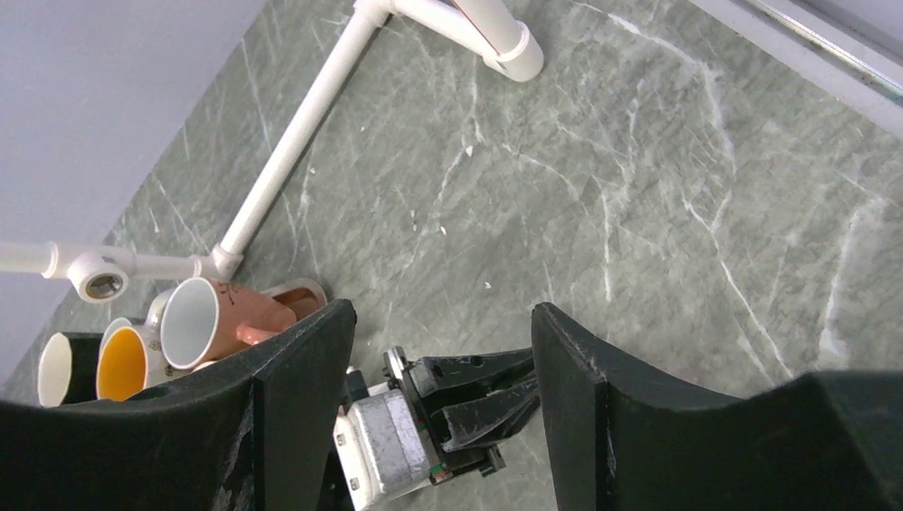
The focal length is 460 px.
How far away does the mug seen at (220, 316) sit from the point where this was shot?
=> Around 39.1 cm.
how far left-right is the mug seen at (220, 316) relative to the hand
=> Left 19.8 cm.
